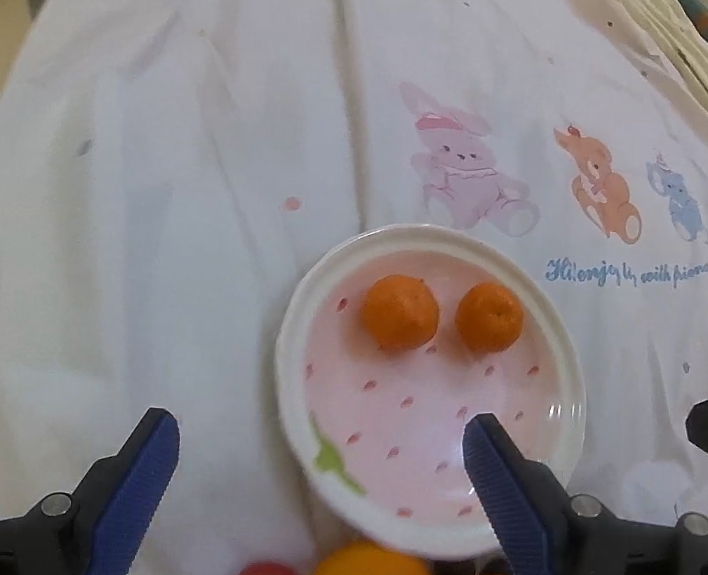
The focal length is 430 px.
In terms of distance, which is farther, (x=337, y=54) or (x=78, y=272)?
(x=337, y=54)

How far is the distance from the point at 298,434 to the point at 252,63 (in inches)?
11.29

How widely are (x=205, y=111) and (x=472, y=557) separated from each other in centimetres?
33.6

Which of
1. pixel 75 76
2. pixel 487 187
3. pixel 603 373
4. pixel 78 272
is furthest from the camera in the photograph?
pixel 487 187

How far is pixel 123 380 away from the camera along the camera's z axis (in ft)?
0.580

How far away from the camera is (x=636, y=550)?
0.183 feet

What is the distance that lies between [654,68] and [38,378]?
0.959 meters

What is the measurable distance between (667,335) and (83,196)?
47.1 centimetres

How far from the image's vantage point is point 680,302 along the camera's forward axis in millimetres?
348

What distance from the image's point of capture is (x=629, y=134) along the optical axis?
1.496ft

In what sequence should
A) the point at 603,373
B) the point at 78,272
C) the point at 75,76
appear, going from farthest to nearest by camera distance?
the point at 603,373
the point at 75,76
the point at 78,272

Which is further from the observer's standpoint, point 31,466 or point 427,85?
point 427,85

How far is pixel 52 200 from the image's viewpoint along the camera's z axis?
0.672ft

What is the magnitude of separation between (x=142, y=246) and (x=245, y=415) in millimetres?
106

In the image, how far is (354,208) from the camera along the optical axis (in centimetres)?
28.8

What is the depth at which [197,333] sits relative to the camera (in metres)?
0.214

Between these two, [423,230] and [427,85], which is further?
[427,85]

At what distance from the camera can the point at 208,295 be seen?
226mm

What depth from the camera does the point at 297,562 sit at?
183 mm

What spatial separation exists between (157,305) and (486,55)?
43.7 cm

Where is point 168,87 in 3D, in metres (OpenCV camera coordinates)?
(-0.132, -0.148, 0.271)

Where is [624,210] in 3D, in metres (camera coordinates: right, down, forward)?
(0.283, -0.082, 0.383)

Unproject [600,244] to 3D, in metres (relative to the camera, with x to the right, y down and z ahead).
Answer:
(0.225, -0.040, 0.347)
